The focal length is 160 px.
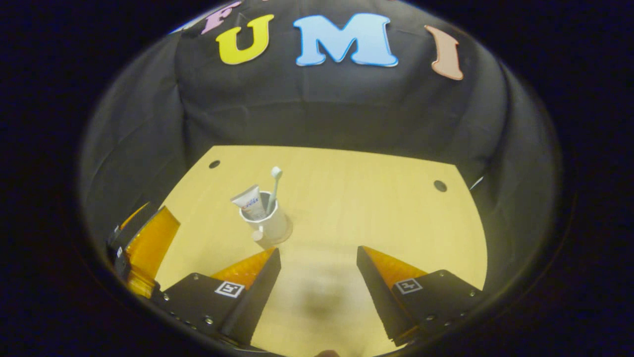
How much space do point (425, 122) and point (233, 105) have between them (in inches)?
33.53

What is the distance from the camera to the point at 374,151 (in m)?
0.631

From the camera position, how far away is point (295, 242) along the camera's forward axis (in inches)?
12.98

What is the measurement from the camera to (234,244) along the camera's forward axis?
1.048ft

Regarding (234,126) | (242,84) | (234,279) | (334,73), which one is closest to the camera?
(234,279)

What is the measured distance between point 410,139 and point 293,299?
27.17 inches

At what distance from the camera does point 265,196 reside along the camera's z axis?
0.980ft

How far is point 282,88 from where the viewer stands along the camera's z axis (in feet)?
1.739

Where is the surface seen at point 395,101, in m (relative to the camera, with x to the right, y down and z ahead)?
(0.273, -0.328, 0.447)

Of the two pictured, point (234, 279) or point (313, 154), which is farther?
point (313, 154)

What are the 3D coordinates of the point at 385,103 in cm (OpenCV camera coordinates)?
(24.0, -32.2, 46.6)

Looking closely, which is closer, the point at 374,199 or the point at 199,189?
the point at 374,199

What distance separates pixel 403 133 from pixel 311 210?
480 mm

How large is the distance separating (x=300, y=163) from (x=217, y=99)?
1.920 feet

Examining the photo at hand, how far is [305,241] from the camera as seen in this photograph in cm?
33.2

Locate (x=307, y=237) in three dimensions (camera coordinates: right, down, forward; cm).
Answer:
(-2.4, 14.0, 33.9)

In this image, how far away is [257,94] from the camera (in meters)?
0.570

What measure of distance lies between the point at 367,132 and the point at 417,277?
23.66 inches

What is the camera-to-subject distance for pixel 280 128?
2.223ft

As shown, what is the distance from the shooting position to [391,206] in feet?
1.268

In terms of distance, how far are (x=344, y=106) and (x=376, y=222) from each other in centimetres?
46.5

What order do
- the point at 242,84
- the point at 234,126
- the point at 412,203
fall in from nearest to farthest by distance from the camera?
the point at 412,203 → the point at 242,84 → the point at 234,126

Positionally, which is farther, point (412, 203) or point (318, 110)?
point (318, 110)
